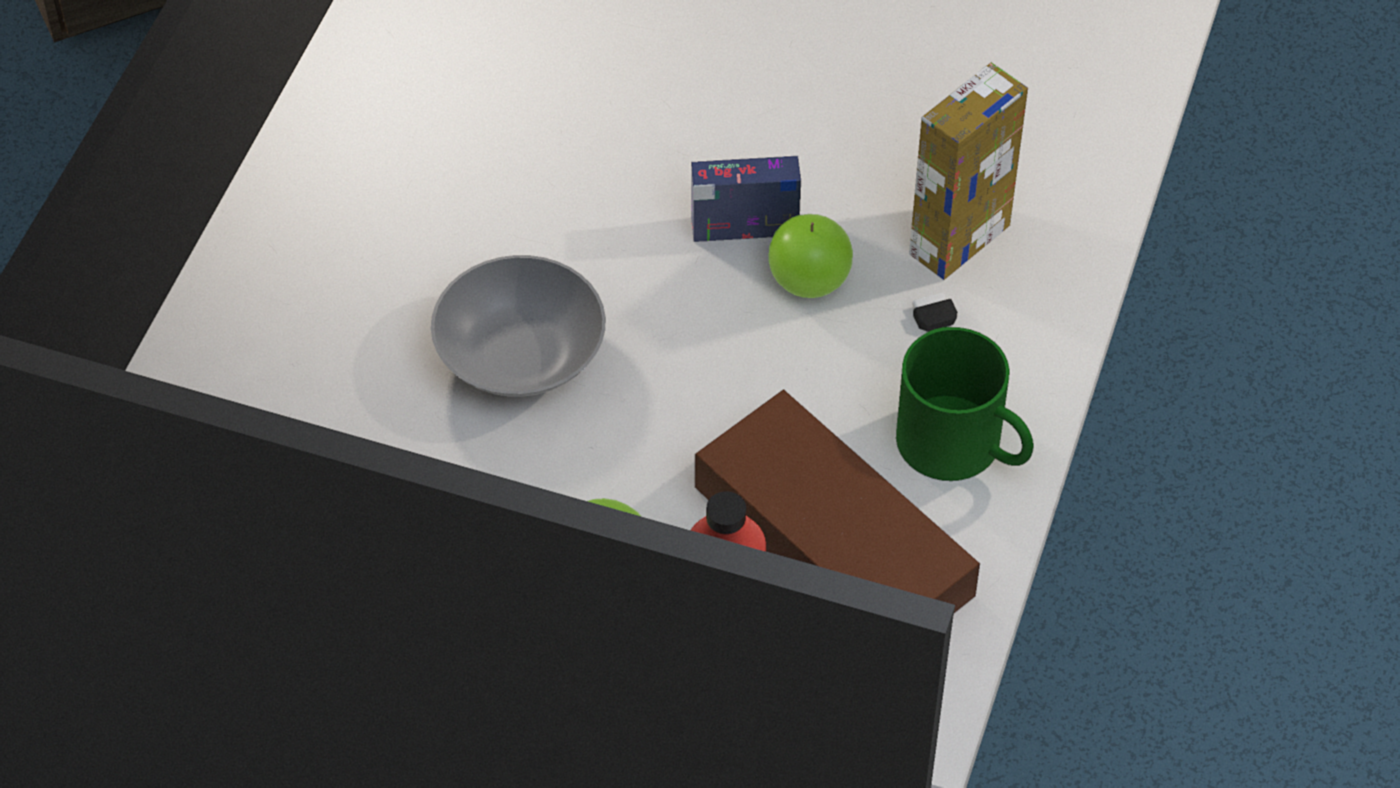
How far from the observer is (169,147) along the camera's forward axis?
246.2 centimetres

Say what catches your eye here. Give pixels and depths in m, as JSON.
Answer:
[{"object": "box", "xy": [743, 197], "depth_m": 2.535}]

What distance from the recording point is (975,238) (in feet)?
8.364

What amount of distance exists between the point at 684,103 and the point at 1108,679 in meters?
0.968

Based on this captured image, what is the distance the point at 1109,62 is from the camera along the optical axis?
8.870 feet

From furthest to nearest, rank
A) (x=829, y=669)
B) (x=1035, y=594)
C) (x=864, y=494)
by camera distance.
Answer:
(x=1035, y=594), (x=864, y=494), (x=829, y=669)

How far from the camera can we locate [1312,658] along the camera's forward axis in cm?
331.1

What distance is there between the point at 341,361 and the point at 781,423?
1.262 ft

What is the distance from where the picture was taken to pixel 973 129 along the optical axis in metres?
2.417

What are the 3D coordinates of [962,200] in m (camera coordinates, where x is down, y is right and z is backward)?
(-0.162, 0.219, -2.482)

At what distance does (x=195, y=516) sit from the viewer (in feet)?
6.083

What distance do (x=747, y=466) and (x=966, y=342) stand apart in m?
0.208

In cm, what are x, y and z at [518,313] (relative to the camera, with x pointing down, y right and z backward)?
(-6.9, -15.4, -252.8)

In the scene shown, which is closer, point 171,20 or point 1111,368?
point 171,20

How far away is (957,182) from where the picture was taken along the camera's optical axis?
8.046 ft

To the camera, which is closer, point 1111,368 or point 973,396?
point 973,396

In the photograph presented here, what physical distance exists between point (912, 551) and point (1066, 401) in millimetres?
234

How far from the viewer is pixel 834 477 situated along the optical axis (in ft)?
7.784
